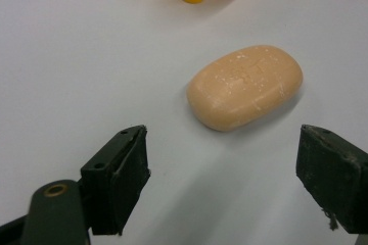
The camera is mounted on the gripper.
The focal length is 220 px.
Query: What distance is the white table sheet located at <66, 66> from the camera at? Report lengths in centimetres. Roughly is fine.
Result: About 19 centimetres.
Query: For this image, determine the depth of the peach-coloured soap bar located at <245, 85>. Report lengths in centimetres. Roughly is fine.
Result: About 15 centimetres.
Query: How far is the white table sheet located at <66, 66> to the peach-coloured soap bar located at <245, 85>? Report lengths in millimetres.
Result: About 152 millimetres.
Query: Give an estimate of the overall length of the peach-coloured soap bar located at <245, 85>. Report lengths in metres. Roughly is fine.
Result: About 0.09 metres.
